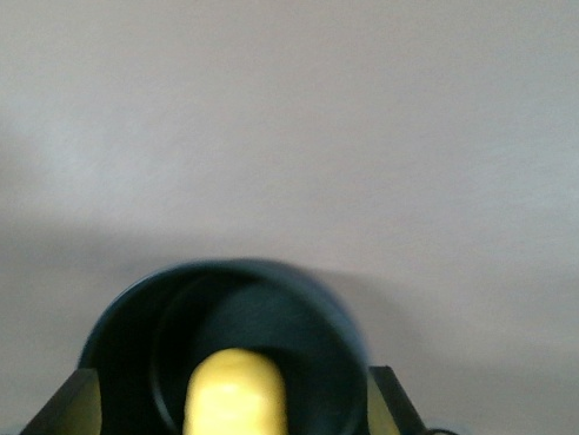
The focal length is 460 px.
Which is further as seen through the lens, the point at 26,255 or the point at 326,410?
the point at 26,255

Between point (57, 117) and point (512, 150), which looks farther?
point (57, 117)

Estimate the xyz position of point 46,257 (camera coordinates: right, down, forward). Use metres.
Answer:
(-0.192, 0.032, 0.349)

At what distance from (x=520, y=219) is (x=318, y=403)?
0.174 meters

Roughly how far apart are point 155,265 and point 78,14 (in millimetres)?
206

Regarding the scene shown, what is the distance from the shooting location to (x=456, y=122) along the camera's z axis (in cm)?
29.6

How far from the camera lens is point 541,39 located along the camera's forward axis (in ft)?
0.943

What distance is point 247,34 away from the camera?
0.319m

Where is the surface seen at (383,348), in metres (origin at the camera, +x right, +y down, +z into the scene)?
(0.060, 0.085, 0.301)

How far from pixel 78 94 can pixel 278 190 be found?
17.7cm

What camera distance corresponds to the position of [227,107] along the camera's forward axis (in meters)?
0.322

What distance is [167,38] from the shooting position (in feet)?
1.082

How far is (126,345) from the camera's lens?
0.284 m

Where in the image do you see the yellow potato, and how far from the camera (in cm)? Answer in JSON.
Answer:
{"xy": [234, 421], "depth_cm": 26.5}

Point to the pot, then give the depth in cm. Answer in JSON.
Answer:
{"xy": [121, 397], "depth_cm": 28.4}

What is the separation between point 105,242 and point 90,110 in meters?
0.103

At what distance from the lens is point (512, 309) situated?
289 mm

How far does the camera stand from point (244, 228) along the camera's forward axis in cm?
31.9
